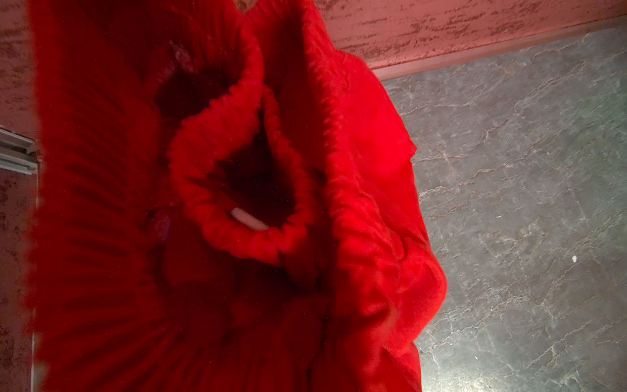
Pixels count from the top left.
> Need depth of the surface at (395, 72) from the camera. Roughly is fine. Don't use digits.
Three hundred twenty-seven millimetres.
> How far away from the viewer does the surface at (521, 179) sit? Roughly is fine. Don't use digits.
Two hundred ninety-four millimetres.
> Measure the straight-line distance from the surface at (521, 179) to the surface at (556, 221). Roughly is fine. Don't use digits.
Sixty-three millimetres.
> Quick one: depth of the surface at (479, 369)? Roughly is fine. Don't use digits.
Two hundred fifty-three millimetres.
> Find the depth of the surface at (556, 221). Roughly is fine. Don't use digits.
Two hundred eighty-three millimetres.
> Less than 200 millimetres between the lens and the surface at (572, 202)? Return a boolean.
False
